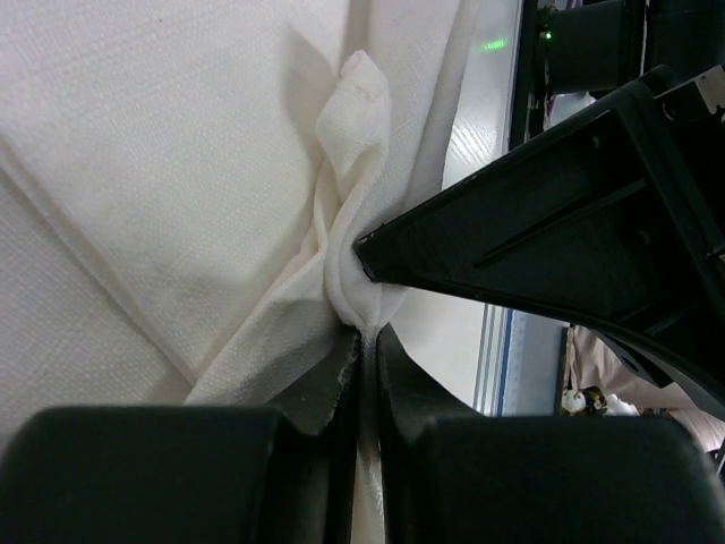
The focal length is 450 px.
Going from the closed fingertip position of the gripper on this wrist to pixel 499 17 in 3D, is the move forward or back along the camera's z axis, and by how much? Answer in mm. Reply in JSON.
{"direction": "forward", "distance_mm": 136}

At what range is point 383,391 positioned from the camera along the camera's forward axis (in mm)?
92

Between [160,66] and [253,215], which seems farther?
[253,215]

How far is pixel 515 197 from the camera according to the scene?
0.122m

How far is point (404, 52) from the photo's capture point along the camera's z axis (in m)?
0.139

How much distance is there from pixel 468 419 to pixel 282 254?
0.300 ft

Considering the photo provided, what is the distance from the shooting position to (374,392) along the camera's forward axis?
130 millimetres

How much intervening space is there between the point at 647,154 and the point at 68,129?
124 mm

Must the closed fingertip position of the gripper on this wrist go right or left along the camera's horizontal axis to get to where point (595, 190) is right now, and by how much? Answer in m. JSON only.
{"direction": "right", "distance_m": 0.063}

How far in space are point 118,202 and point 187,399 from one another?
0.141 ft

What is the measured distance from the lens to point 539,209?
122 millimetres

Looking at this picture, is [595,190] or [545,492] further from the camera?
[595,190]

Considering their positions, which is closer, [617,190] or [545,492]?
[545,492]

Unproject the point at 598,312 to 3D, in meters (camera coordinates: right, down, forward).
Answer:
(0.064, 0.011, 0.123)

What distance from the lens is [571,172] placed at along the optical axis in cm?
11.9

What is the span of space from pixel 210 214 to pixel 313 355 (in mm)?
52

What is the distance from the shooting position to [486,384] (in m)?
0.323

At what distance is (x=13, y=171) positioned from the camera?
0.065 m

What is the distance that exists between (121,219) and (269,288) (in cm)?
4.3

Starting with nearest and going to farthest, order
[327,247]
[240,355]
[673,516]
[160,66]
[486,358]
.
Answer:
[673,516], [160,66], [240,355], [327,247], [486,358]

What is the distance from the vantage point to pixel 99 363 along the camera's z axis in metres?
0.078

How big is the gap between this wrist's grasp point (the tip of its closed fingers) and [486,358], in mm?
195

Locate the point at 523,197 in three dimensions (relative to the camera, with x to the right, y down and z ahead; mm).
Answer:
(43, -21, 122)

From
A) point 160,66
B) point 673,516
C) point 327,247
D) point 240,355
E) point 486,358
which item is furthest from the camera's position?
point 486,358

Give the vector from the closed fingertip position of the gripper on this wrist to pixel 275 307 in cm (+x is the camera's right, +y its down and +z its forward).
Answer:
(-2.2, -1.0, -3.5)

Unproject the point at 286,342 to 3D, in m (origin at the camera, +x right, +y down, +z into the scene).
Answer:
(-0.022, 0.018, 0.119)

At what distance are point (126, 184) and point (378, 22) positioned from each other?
10.2cm
